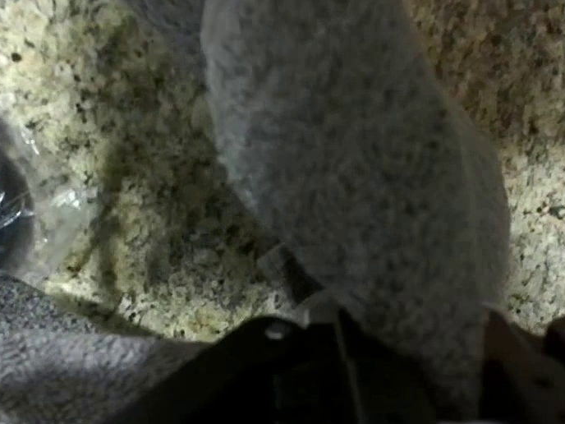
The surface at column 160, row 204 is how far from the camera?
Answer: About 371 millimeters.
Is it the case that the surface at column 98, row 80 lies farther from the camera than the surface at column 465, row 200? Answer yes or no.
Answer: Yes.
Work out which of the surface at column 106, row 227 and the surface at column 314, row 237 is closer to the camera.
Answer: The surface at column 314, row 237.
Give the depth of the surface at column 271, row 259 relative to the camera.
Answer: About 393 millimeters.
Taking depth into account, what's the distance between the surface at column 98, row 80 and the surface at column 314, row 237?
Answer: About 271 millimeters.
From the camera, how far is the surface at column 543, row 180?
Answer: About 413 millimeters.
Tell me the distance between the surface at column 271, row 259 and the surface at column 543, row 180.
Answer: About 194 millimeters.
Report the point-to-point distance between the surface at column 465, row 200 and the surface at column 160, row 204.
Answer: About 285 millimeters.
